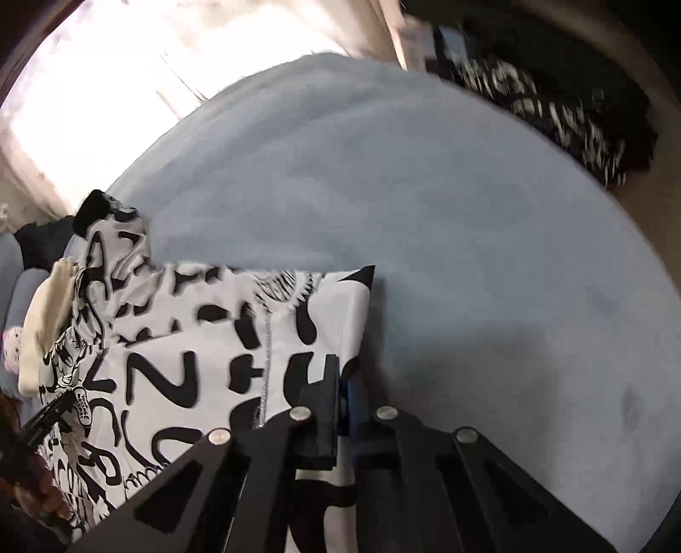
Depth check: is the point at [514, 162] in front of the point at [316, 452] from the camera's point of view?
no

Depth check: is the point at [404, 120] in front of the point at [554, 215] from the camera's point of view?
no

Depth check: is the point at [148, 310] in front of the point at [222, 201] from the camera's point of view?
yes

